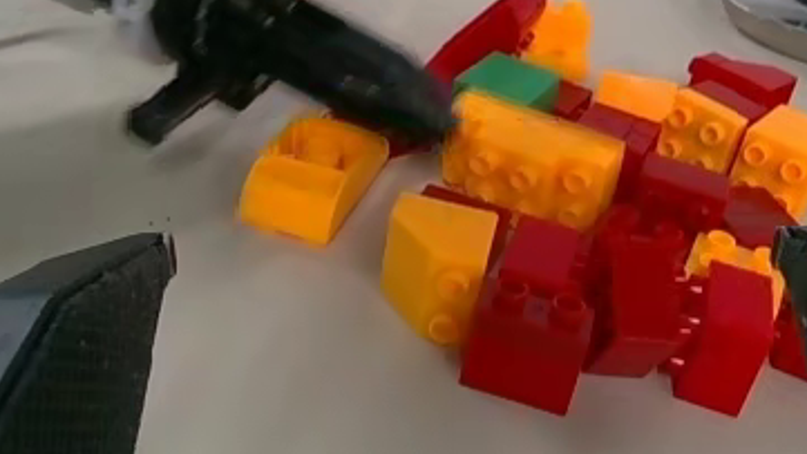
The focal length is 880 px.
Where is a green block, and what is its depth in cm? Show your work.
Pixel: (524, 83)
Endpoints: (470, 69), (557, 90)
Span in pixels = sqrt((557 - 470)^2 + (90 - 69)^2) = 89 px
Real span ≈ 3.6 cm
Distance = focal length * real span / span in pixels = 880 * 3.6 / 89 = 35.6 cm
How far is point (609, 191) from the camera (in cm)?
30.8
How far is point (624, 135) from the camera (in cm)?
33.7
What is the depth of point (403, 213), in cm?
26.8
